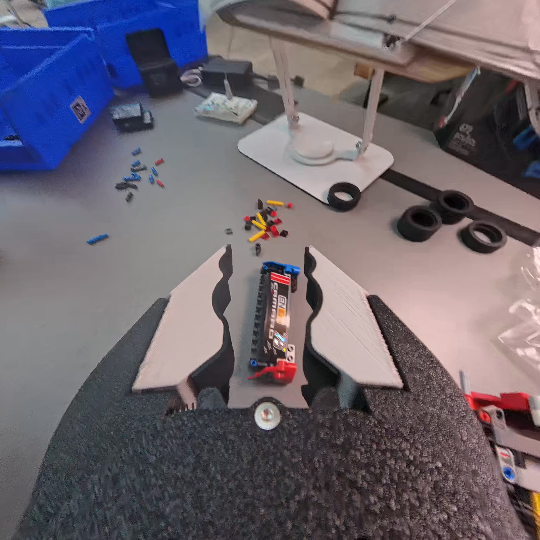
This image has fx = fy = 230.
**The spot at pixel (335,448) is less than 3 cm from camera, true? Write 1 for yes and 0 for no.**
0

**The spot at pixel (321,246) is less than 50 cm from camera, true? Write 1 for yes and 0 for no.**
1

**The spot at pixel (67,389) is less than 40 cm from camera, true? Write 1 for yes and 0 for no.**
1

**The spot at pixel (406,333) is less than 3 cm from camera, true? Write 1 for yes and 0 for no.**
0

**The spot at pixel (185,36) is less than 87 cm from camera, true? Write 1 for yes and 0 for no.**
1

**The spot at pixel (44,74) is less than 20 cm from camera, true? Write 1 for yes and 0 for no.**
0

